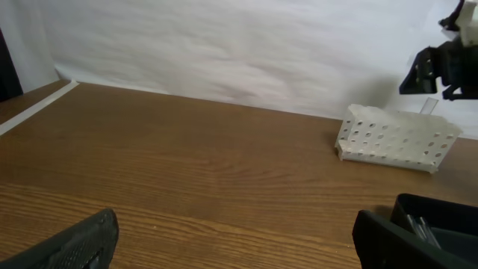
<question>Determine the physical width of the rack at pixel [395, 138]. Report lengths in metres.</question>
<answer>0.100m.</answer>
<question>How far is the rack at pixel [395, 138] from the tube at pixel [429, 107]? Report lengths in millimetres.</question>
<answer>217mm.</answer>
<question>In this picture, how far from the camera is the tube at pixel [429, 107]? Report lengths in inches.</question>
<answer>21.9in.</answer>
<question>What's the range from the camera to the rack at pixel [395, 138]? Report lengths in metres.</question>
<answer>0.430m.</answer>
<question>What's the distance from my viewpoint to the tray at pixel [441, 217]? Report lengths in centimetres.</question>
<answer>32.4cm.</answer>
